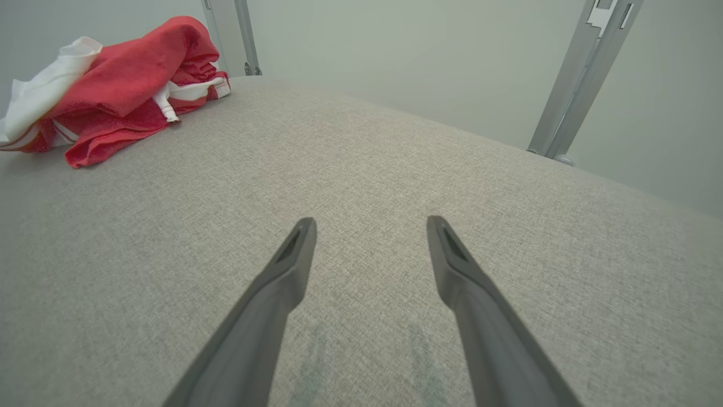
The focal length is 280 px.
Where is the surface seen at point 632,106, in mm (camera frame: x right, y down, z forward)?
(455, -162, 450)

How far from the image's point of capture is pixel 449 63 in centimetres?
59.8

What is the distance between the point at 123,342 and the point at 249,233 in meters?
0.089

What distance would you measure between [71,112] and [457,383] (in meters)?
0.414

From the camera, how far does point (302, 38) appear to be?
0.841 m

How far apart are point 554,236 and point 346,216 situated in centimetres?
14.7

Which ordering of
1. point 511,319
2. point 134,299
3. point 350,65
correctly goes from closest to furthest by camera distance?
point 511,319
point 134,299
point 350,65

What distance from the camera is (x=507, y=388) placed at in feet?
0.184

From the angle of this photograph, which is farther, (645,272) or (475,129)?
(475,129)

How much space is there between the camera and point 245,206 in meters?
0.216

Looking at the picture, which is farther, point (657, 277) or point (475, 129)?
point (475, 129)

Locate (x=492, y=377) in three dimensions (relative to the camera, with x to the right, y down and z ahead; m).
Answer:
(0.029, 0.038, 0.060)

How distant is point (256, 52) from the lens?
3.351ft

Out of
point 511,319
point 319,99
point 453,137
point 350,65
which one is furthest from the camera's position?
point 350,65

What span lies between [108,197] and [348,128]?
23.7cm

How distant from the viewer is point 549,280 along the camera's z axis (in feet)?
0.544

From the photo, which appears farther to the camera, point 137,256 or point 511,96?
point 511,96

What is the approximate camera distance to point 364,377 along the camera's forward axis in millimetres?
127

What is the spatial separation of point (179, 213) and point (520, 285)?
243 mm

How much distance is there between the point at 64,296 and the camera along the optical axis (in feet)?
0.549

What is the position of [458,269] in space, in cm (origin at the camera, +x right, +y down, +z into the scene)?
(2.8, 2.0, 8.2)

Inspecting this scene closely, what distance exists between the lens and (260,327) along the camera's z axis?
2.64 inches
